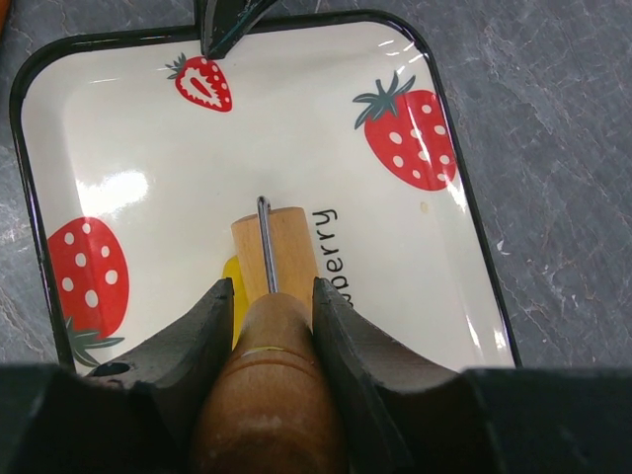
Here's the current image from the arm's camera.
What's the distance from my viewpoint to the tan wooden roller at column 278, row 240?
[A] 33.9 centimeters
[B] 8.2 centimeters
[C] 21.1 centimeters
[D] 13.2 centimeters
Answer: [C] 21.1 centimeters
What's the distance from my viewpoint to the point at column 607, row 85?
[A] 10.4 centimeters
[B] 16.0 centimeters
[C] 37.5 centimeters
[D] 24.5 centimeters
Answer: [C] 37.5 centimeters
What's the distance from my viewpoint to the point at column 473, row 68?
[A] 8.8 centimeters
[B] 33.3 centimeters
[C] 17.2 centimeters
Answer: [B] 33.3 centimeters
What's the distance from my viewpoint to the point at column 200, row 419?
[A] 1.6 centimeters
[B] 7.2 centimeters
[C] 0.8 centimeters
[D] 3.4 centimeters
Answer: [B] 7.2 centimeters
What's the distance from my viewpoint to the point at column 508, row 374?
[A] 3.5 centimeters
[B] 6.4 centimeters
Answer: [A] 3.5 centimeters
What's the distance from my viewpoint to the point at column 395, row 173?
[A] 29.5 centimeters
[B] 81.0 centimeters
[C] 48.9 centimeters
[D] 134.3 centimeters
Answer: [A] 29.5 centimeters
